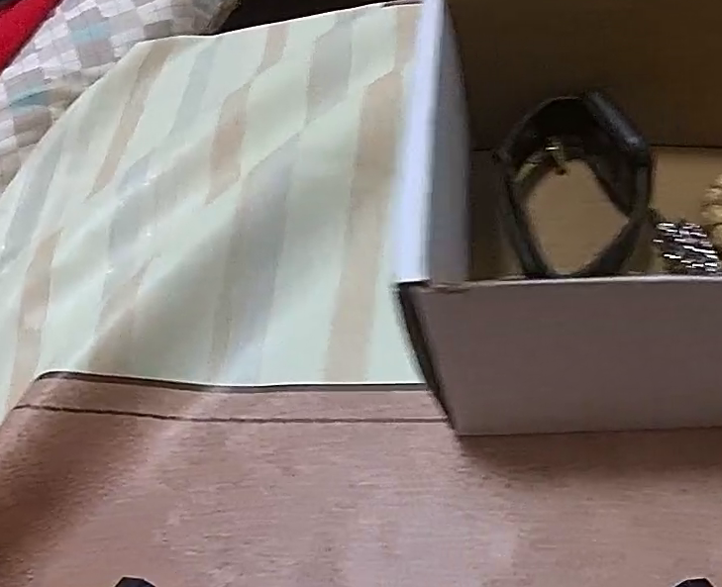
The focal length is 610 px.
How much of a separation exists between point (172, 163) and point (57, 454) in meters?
0.14

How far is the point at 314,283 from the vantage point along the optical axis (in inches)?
8.01

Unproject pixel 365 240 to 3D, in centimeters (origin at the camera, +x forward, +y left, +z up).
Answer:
(20.9, -0.2, 1.8)

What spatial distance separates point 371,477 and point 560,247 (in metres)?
0.10

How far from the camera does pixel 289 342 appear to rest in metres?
0.19

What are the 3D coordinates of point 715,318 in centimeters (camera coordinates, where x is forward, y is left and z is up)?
(10.2, -6.7, -0.2)

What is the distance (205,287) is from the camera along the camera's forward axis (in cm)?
19.9

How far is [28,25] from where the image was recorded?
1.364 feet

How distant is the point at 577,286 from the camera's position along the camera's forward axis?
10.2cm

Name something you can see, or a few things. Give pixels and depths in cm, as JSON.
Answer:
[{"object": "black strap", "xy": [575, 180], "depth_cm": 20.5}]

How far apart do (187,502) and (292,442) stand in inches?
1.47

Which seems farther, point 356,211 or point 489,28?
point 356,211

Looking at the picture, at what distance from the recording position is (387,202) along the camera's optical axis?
0.708 feet

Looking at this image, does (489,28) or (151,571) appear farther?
(489,28)

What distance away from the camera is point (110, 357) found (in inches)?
7.30

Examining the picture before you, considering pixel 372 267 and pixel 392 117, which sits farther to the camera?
pixel 392 117

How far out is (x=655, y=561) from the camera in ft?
0.42

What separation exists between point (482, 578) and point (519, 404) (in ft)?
0.15
